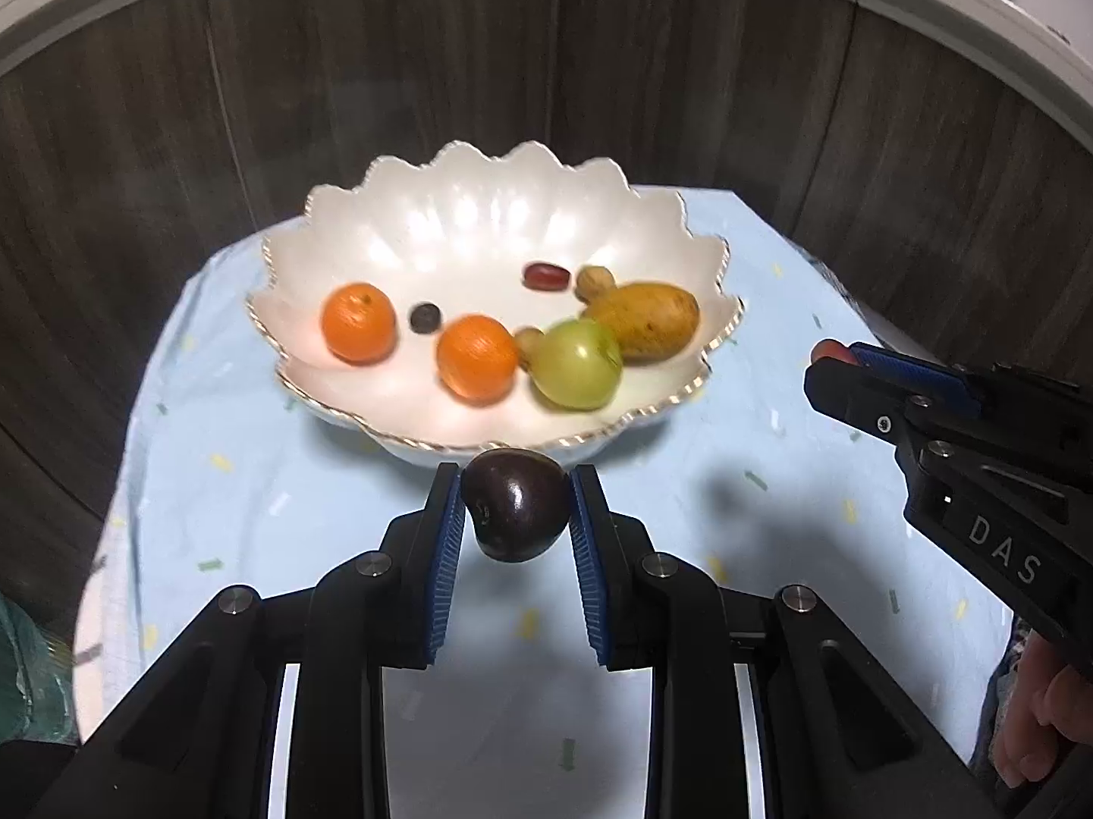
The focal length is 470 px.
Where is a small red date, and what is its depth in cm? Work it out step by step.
Pixel: (544, 277)
Edge pixels: (522, 274), (570, 279)
Span in pixels = √((570 − 522)² + (279 − 274)²) = 48 px
Physical span ≈ 3.2 cm
Depth = focal length × physical span / span in pixels = 470 × 3.2 / 48 = 31.3 cm
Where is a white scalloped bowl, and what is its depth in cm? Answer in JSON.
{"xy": [447, 232], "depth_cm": 34.6}
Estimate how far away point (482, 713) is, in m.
0.15
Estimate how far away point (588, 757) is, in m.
0.14
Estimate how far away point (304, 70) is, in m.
0.35
